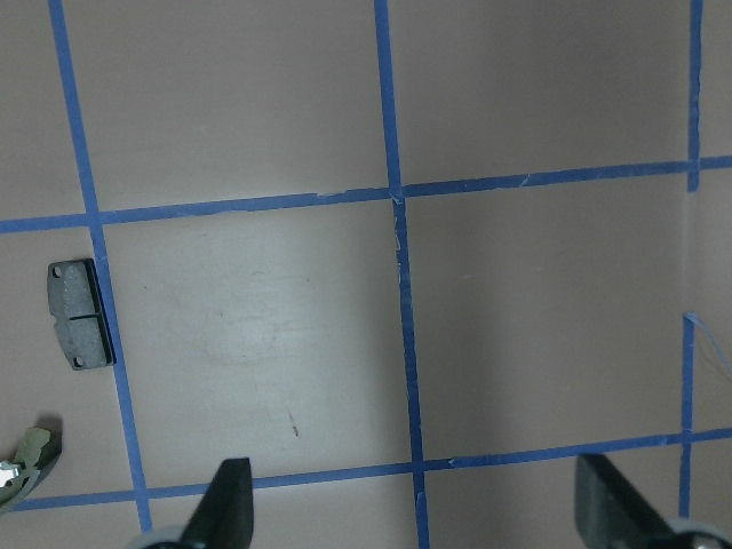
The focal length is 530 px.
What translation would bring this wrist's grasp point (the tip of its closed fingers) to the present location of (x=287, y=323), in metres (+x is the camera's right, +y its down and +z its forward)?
(-0.080, -0.019, 0.279)

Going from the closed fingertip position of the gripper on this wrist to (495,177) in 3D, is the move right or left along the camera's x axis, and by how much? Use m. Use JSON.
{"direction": "right", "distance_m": 0.089}

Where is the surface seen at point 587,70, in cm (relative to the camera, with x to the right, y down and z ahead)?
(17.0, -16.1, 41.4)

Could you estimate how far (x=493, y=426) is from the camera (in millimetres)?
463

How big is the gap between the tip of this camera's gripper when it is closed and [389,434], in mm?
310

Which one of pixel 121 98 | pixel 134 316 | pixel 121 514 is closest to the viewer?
pixel 121 98

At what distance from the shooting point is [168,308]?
0.432 meters

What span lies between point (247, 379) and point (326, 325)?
81mm

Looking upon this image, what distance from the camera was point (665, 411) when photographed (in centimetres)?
46.8

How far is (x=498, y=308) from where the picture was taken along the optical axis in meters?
0.445

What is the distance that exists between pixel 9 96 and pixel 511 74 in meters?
0.383

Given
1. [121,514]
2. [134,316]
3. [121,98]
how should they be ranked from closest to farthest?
[121,98]
[134,316]
[121,514]

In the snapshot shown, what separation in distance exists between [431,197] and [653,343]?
0.758 ft

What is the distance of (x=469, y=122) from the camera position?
0.417 meters

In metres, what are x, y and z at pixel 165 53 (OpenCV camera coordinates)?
(-0.153, -0.168, 0.399)

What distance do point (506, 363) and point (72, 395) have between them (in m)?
0.365

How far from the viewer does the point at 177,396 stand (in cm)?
44.6

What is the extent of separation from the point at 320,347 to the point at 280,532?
0.175 meters

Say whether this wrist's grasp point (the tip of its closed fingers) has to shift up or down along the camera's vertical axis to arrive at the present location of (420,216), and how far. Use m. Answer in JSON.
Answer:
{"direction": "up", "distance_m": 0.106}

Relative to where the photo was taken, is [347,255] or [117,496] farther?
[117,496]

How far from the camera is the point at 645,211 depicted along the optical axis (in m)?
0.436

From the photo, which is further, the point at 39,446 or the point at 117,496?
the point at 117,496

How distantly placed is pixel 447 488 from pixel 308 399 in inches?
5.88

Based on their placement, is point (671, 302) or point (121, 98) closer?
point (121, 98)

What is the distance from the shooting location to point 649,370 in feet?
1.509

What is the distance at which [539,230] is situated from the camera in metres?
0.434

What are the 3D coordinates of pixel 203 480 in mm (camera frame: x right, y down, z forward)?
(-144, 177, 460)
